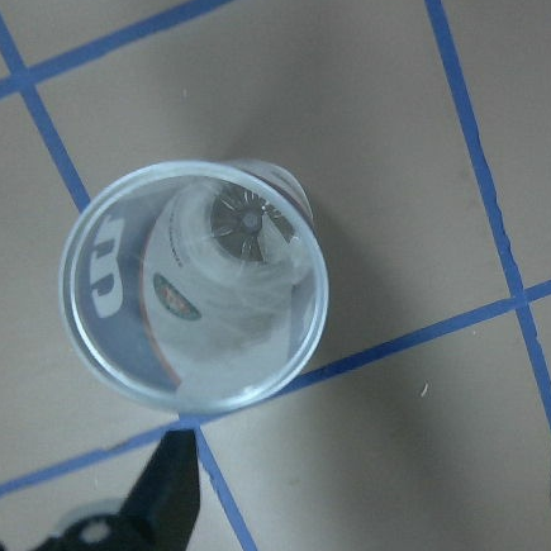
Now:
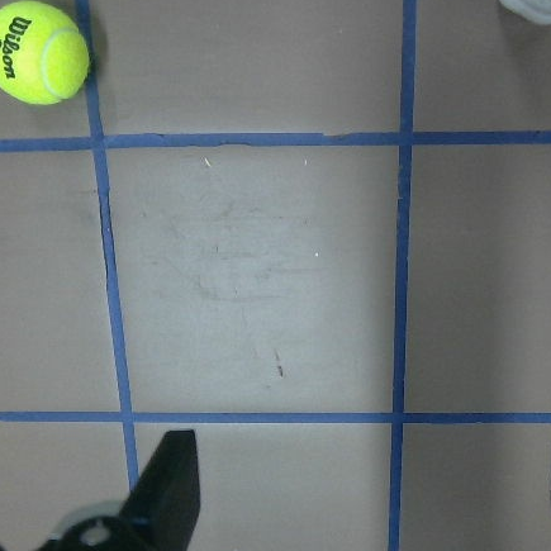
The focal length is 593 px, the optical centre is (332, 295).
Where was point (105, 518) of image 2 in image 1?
on the gripper
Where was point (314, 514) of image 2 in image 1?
out of view
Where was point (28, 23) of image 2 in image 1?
out of view
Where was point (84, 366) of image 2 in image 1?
out of view
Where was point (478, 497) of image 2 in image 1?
out of view
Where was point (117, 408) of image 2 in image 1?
out of view
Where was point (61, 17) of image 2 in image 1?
out of view
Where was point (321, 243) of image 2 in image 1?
out of view
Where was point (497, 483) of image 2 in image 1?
out of view
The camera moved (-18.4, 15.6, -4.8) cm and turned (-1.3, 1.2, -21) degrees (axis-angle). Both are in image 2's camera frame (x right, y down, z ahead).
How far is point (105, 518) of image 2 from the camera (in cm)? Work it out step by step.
Match in image 1: it moves with the camera, so can't triangulate
Estimated depth ≈ 10.4 cm
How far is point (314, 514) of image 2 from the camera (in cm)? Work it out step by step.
Match in image 1: out of view, so can't triangulate
Estimated depth ≈ 54.2 cm
